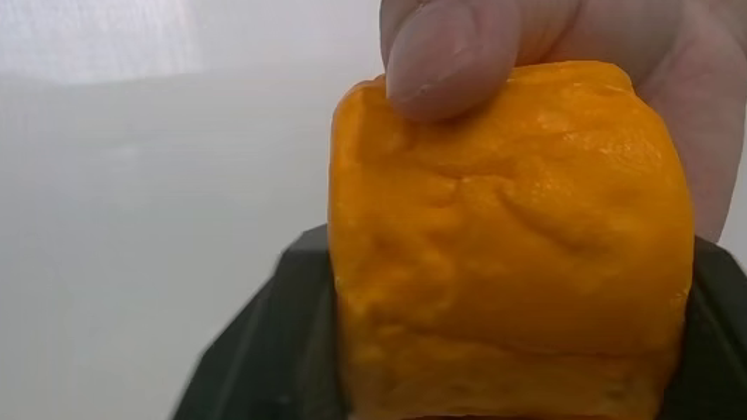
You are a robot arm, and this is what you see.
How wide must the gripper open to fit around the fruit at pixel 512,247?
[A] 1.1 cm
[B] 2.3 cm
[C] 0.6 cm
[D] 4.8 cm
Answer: D
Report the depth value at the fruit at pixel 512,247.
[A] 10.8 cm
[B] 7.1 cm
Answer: B
